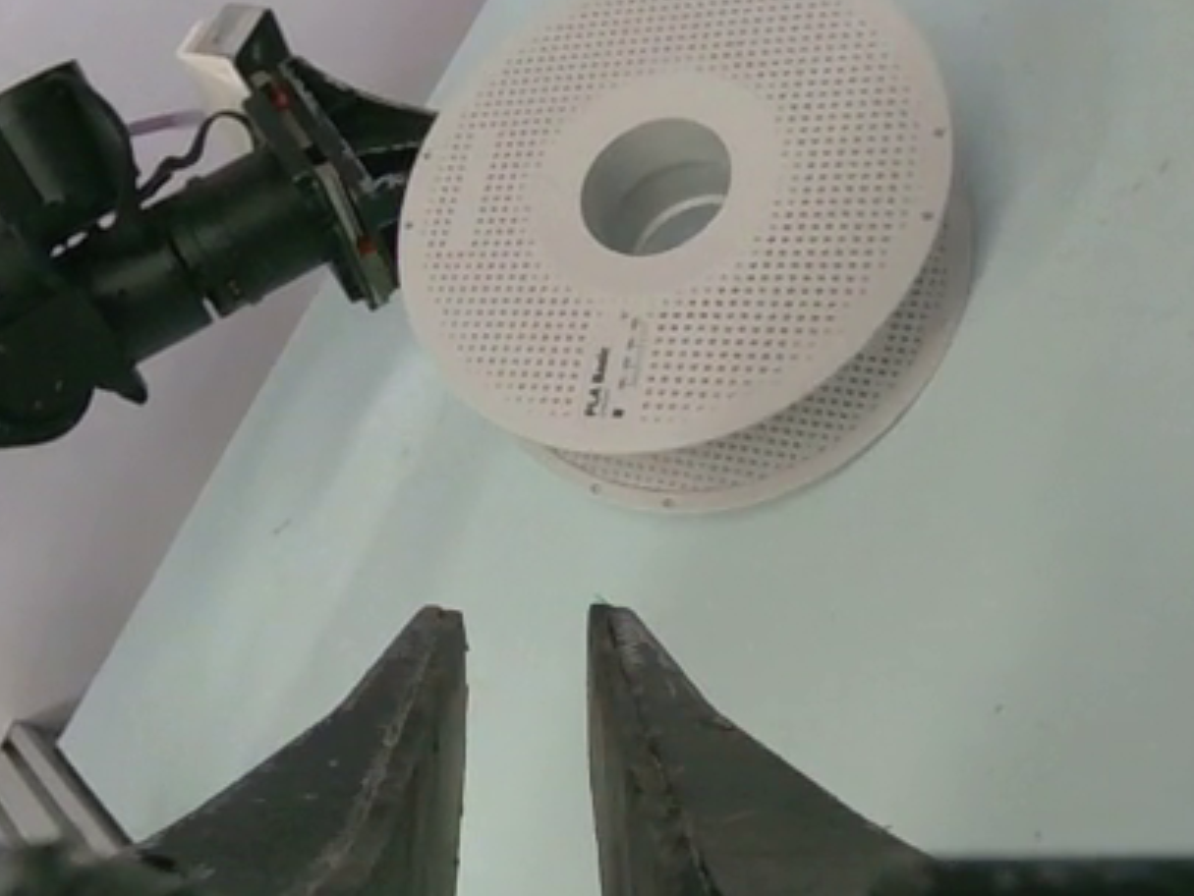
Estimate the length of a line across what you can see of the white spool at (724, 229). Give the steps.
Physical span ≈ 20.5 cm
Edge pixels: (406, 284), (949, 191)
Span in the image = √((949 − 406)² + (284 − 191)²) = 551 px
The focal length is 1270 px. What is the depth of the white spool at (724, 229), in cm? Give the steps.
Depth = focal length × physical span / span in the image = 1270 × 20.5 / 551 = 47.3 cm
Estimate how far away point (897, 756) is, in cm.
39.1
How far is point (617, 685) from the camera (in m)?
0.115
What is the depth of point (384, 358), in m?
0.692
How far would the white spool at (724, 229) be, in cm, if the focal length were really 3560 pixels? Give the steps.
Depth = focal length × physical span / span in the image = 3560 × 20.5 / 551 = 132.5 cm
